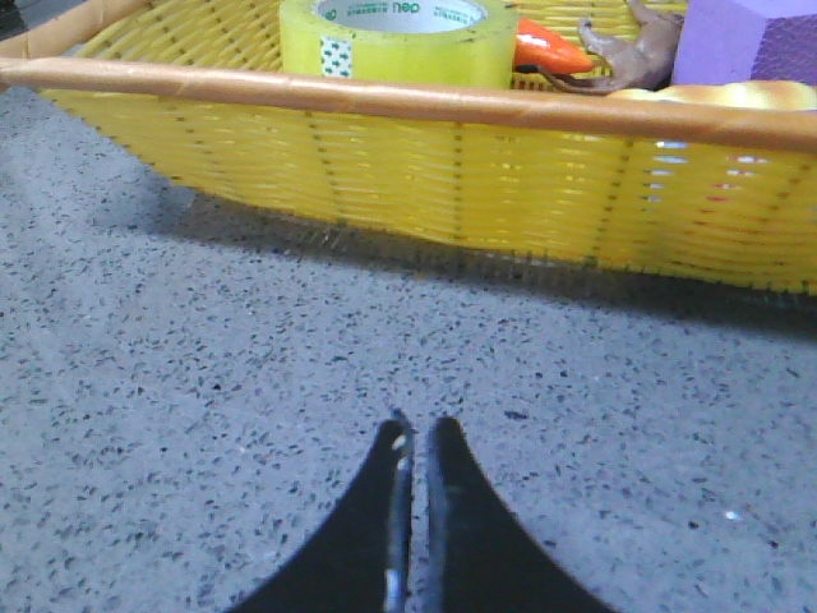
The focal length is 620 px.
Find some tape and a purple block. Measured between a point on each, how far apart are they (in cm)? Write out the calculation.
Tape: at (406, 41), depth ≈ 25.1 cm
Purple block: at (735, 41), depth ≈ 28.5 cm
Offset across the image ≈ 14.9 cm
Depth offset = 28.5 - 25.1 = 3.4 cm
Total distance = √(offset across the image² + depth offset²) = √(14.9² + 3.4²) = 15.3 cm
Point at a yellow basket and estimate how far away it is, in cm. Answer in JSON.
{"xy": [682, 190], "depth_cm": 17.4}
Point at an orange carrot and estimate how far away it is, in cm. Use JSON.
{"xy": [543, 47], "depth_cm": 33.9}
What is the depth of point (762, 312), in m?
0.212
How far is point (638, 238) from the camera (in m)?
0.199
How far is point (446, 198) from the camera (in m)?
0.203
